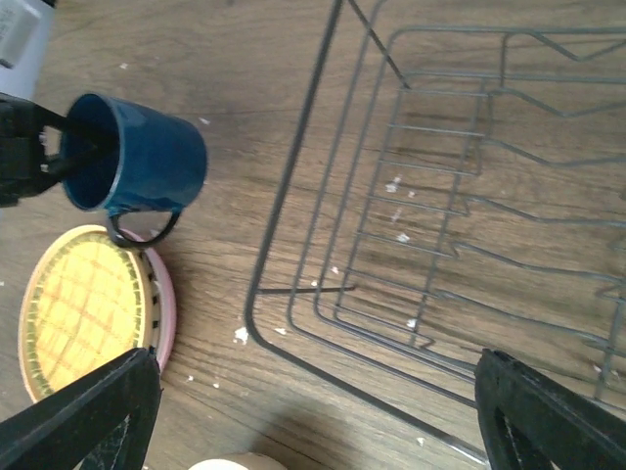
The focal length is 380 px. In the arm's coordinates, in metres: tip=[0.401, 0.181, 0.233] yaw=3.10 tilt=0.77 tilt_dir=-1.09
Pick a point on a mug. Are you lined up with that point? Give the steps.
Mug: pixel (148, 158)
Spot straight below the gripper: (442, 335)
Offset right in the image ≈ -0.179 m
Offset up in the image ≈ 0.126 m
Image right, in the arm's axes = (cos(yaw), sin(yaw)) = (cos(3.10), sin(3.10)) = (-0.999, 0.042)
Image up, in the arm's axes = (-sin(yaw), cos(yaw)) = (-0.042, -0.999)
Move = offset right * image right + offset up * image up = -0.179 * (-0.999, 0.042) + 0.126 * (-0.042, -0.999) = (0.174, -0.133) m
Target = tip + move = (0.401, 0.181) + (0.174, -0.133) = (0.575, 0.048) m
Distance to move = sqrt(0.174^2 + (-0.133)^2) = 0.219 m
Lined up (within 0.02 m)? 0.219 >= 0.02, so no
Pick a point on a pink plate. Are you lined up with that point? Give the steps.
Pink plate: pixel (164, 305)
Spot straight below the gripper: (442, 335)
Offset right in the image ≈ -0.248 m
Offset up in the image ≈ 0.023 m
Image right, in the arm's axes = (cos(yaw), sin(yaw)) = (cos(3.10), sin(3.10)) = (-0.999, 0.042)
Image up, in the arm's axes = (-sin(yaw), cos(yaw)) = (-0.042, -0.999)
Move = offset right * image right + offset up * image up = -0.248 * (-0.999, 0.042) + 0.023 * (-0.042, -0.999) = (0.247, -0.033) m
Target = tip + move = (0.401, 0.181) + (0.247, -0.033) = (0.648, 0.148) m
Distance to move = sqrt(0.247^2 + (-0.033)^2) = 0.249 m
Lined up (within 0.02 m)? 0.249 >= 0.02, so no
